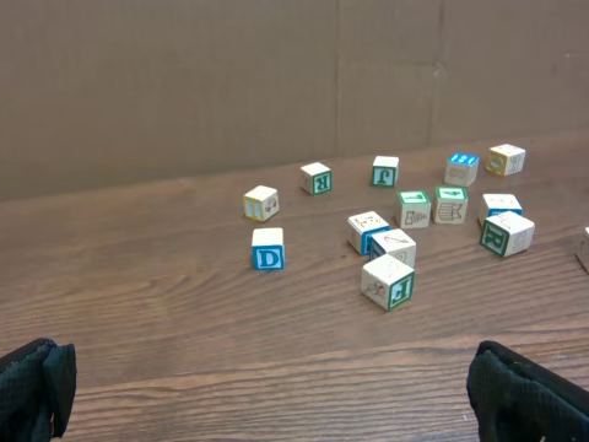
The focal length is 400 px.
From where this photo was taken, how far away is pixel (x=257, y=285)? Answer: Approximately 14.7 inches
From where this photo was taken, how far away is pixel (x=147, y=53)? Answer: Approximately 21.0 inches
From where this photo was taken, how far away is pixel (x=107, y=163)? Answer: Approximately 23.9 inches
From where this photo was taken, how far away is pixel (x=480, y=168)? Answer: Approximately 21.9 inches
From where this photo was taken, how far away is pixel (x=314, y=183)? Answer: Approximately 20.4 inches
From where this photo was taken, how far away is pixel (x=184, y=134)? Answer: Approximately 23.5 inches
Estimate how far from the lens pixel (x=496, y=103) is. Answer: Approximately 25.1 inches
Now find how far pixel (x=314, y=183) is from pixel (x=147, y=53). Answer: Approximately 11.5 inches
